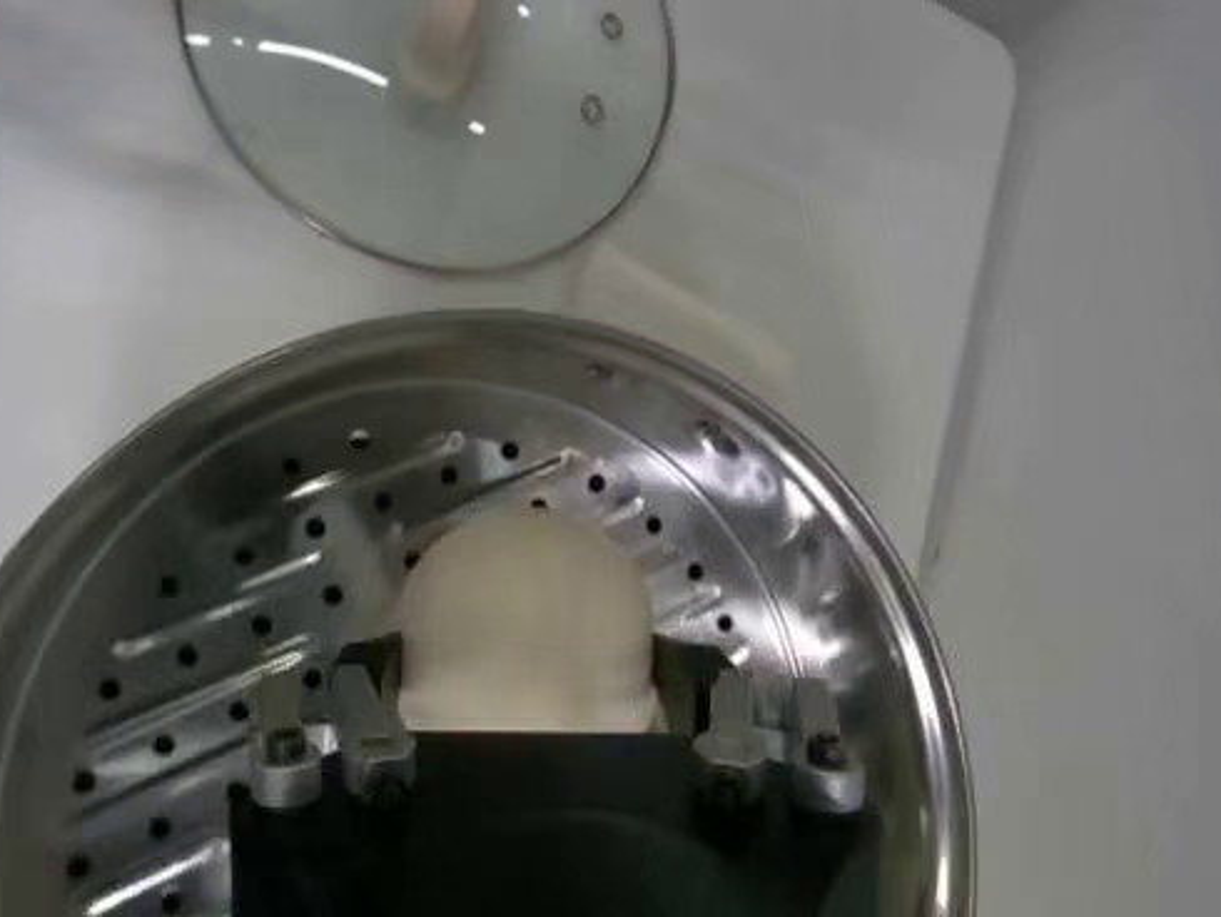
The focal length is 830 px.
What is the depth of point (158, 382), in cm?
41.2
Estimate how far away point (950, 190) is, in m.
0.566
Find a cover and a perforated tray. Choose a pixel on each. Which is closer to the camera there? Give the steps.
Cover: pixel (424, 113), depth ≈ 46.2 cm
Perforated tray: pixel (208, 674), depth ≈ 26.5 cm
Depths: 26.5 < 46.2
Closer: perforated tray
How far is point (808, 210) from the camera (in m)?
0.531
